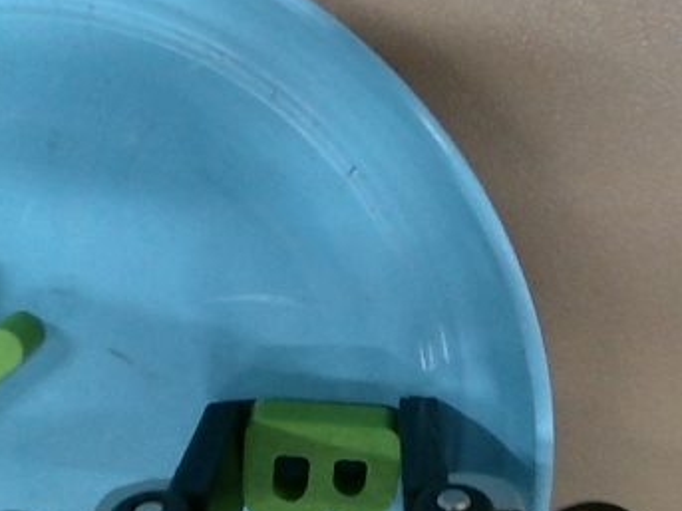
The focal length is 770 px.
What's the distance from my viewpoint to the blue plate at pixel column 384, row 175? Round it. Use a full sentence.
Measured from the camera, the blue plate at pixel column 384, row 175 is 13 centimetres away.
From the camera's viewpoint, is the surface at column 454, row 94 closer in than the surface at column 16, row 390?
yes
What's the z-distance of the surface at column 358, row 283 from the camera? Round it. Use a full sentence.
The image puts the surface at column 358, row 283 at a depth of 15 centimetres.
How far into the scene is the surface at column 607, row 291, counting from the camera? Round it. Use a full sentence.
Relative to the camera, the surface at column 607, row 291 sits at a depth of 15 centimetres.
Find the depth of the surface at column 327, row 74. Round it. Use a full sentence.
Measured from the camera, the surface at column 327, row 74 is 13 centimetres away.
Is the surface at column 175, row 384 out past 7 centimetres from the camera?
yes
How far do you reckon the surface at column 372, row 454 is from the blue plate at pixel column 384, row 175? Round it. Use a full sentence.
In the real scene, the surface at column 372, row 454 and the blue plate at pixel column 384, row 175 are separated by 5 centimetres, point to point.
